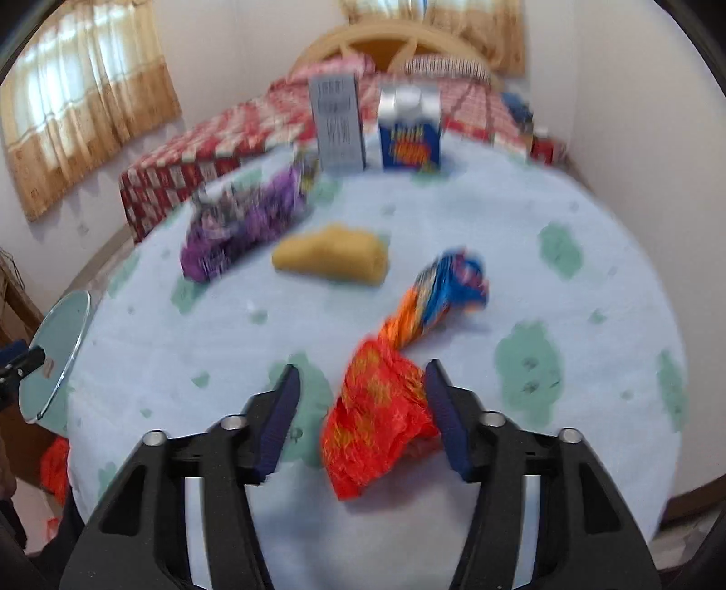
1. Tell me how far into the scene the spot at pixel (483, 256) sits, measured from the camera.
20.2 cm
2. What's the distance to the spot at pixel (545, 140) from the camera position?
156.8 cm
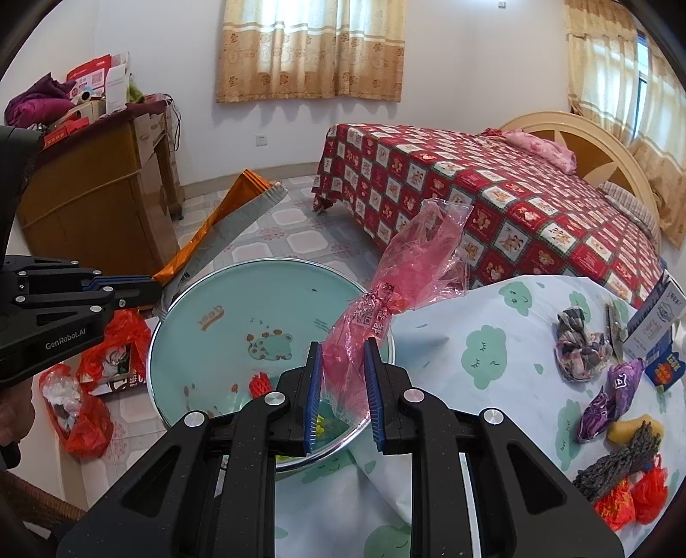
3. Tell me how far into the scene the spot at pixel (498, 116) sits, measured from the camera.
197.8 cm
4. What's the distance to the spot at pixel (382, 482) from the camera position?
13.7 cm
